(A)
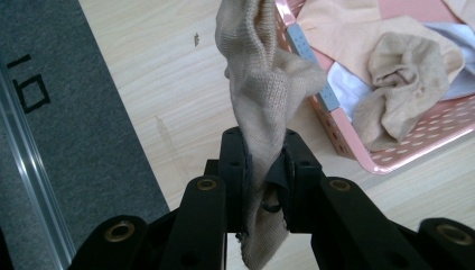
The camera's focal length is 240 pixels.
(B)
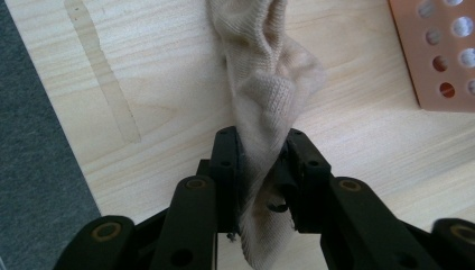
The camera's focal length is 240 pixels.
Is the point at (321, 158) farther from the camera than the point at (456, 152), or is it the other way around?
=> the point at (456, 152)
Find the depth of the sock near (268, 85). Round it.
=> 9 centimeters
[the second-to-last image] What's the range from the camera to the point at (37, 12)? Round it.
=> 96 centimeters
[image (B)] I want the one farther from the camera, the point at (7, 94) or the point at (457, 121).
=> the point at (7, 94)
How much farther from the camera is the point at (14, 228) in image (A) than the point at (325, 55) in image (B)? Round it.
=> 79 centimeters
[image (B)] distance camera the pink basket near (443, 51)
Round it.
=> 13 centimeters
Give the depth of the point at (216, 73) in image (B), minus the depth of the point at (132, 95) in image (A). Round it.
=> -15 centimeters
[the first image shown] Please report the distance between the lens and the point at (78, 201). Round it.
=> 93 centimeters
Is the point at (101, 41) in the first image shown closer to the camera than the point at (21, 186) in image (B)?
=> yes
